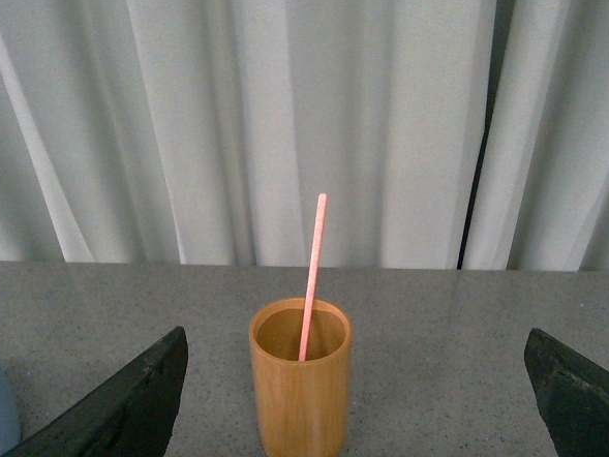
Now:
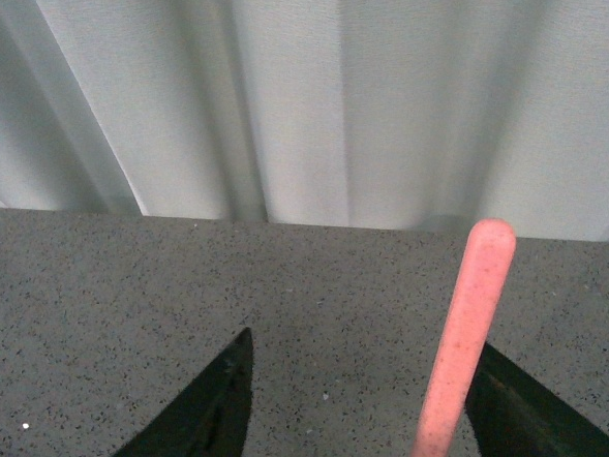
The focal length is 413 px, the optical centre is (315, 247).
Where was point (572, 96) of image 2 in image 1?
[403, 188]
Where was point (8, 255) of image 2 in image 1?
[99, 283]
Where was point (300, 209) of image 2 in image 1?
[277, 254]
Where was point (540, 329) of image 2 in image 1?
[405, 303]
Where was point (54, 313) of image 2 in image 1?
[135, 307]
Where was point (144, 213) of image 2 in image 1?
[182, 262]
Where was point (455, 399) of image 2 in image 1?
moved
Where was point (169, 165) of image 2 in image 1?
[203, 228]
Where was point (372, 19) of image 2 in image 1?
[310, 156]
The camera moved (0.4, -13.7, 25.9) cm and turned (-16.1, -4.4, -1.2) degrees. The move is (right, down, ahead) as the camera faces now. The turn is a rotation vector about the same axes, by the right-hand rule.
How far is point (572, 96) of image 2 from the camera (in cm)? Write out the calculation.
Match in image 1: (403, 188)
Lens distortion: small
Without the rotation = (403, 188) rotated by (16.1, 4.4, 1.2) degrees = (449, 61)
Disparity in x = 449 − 572 = -123 px
Pixels from centre = 449 − 315 = 134 px
Depth = (focal length × move right − pixels from centre × move ahead) / disparity = (413 × 0.4 − 134 × 25.9) / (-123) = (165.2 − 3470.6) / (-123) = -3305.4 / (-123) = 26.9 cm
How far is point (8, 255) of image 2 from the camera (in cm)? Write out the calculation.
Match in image 1: (99, 283)
Lens distortion: small
Without the rotation = (99, 283) rotated by (16.1, 4.4, 1.2) degrees = (135, 162)
Disparity in x = 135 − 8 = 127 px
Pixels from centre = 135 − 315 = -180 px
Depth = (focal length × move right − pixels from centre × move ahead) / disparity = (413 × 0.4 − (-180) × 25.9) / 127 = (165.2 − (-4662)) / 127 = 4827.2 / 127 = 38.0 cm
